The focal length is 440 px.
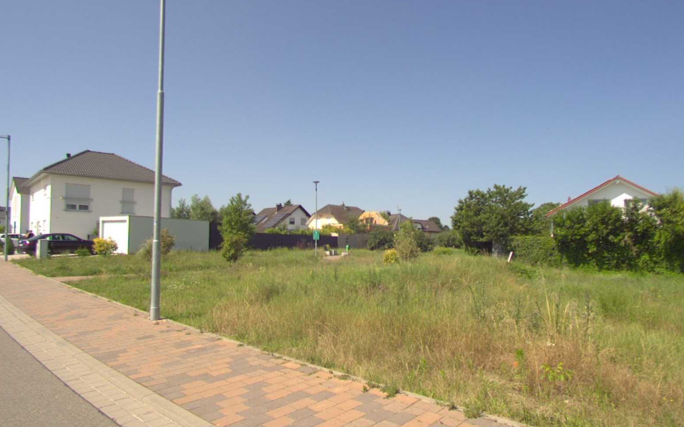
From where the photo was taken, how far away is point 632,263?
108ft

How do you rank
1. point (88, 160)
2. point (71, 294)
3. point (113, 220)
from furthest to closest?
point (88, 160) → point (113, 220) → point (71, 294)

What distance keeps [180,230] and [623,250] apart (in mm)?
32846

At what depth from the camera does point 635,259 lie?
3305 cm

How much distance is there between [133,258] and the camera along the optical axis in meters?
24.0

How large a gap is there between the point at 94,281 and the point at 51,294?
6.91 ft

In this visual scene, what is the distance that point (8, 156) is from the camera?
2244cm

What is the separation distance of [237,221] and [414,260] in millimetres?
13886

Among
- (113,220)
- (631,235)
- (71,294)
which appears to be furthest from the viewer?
(631,235)

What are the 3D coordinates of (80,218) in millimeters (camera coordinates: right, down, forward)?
(-19854, 340, 32351)

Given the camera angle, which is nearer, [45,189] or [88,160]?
[45,189]

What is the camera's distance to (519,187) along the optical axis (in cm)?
3935

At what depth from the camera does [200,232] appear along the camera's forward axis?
33.5m

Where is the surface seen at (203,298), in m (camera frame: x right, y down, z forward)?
(-2.99, 1.78, 9.24)

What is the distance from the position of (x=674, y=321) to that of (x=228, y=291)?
13402 millimetres

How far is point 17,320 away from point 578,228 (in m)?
35.6

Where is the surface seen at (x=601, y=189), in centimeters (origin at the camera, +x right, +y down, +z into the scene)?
(2681, -240, 4629)

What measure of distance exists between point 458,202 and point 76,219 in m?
32.2

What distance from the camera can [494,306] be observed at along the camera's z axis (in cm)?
1339

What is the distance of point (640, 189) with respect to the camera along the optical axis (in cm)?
4488

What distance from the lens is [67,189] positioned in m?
31.9

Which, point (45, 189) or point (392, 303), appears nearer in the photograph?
point (392, 303)

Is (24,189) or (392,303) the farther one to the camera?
(24,189)
